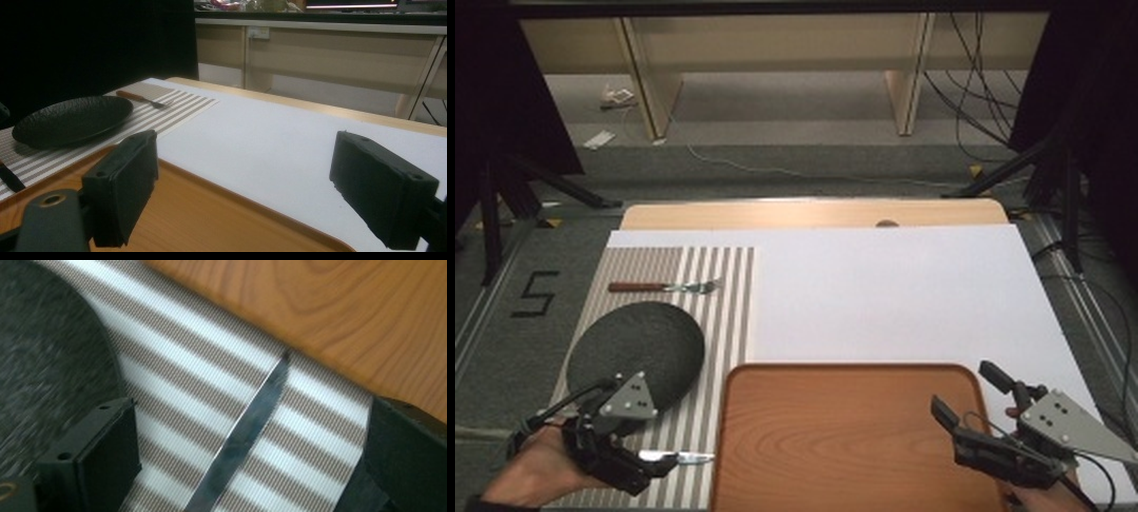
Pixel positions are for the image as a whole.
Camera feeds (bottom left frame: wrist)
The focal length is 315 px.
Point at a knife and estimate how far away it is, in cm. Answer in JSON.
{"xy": [239, 441], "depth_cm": 18.4}
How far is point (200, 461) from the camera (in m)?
0.184
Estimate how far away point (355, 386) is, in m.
0.188
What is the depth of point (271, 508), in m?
0.178
